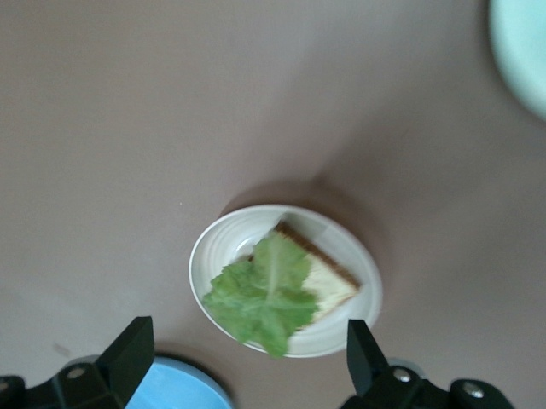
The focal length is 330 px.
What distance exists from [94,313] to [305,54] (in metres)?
0.452

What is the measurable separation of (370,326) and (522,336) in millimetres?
156

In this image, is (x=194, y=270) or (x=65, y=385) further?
(x=194, y=270)

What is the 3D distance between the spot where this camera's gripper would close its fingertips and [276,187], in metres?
0.174

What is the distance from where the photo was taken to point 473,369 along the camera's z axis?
37.2 cm

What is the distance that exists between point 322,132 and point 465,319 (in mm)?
250

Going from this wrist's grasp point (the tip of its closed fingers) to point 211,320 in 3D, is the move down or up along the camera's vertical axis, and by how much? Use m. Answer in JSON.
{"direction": "down", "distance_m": 0.077}

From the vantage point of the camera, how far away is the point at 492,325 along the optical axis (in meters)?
0.339

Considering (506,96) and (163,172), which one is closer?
(506,96)

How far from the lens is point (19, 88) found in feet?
1.082

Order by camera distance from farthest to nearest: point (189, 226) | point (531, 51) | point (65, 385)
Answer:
point (189, 226)
point (531, 51)
point (65, 385)

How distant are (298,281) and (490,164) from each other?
197 millimetres

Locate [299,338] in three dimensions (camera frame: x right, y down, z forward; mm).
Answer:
(28, 156, 385)

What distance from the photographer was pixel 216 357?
1.508 ft

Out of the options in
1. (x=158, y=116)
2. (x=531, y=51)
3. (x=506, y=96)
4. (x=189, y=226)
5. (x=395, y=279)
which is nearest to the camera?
(x=531, y=51)

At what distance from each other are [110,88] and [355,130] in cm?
23.0

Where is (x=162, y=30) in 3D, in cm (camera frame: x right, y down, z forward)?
(-9.5, -14.8, 27.5)

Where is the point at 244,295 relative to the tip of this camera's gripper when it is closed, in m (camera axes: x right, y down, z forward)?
(-0.020, 0.028, 0.162)

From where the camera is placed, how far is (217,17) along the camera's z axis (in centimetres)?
26.2

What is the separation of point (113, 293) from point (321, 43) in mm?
400

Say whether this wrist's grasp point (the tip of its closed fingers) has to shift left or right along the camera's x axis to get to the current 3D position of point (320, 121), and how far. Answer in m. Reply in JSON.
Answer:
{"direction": "right", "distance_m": 0.049}

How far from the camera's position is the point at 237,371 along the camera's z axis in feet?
1.524

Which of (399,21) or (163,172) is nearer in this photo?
(399,21)

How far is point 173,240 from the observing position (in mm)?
379

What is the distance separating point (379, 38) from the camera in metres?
0.244

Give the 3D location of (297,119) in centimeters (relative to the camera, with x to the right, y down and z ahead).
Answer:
(1.9, -7.5, 28.6)

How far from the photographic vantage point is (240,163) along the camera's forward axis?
316mm
